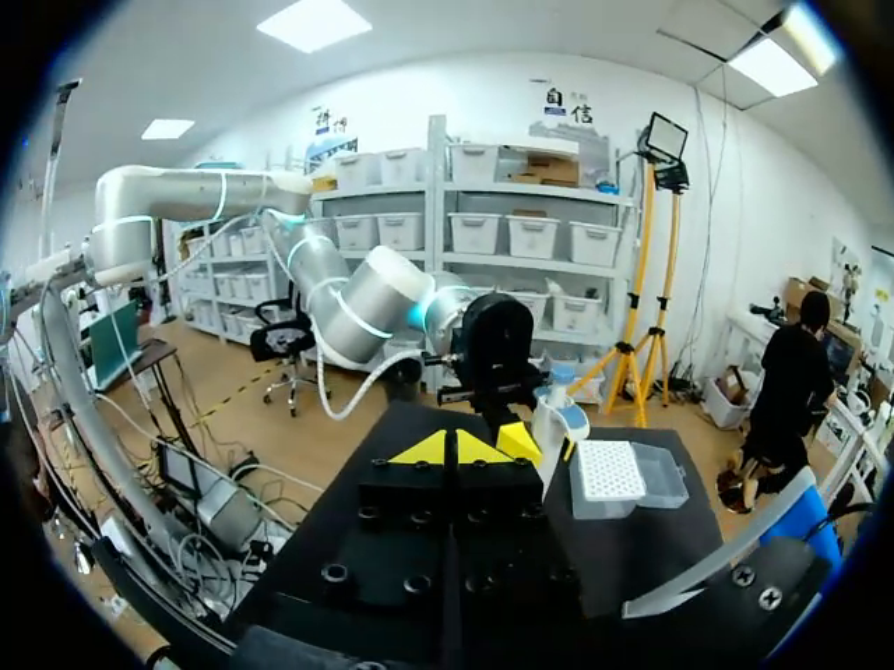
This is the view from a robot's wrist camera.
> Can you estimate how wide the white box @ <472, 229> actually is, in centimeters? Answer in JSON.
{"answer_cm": 24.3}
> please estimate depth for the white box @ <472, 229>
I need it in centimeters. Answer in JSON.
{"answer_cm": 158.2}
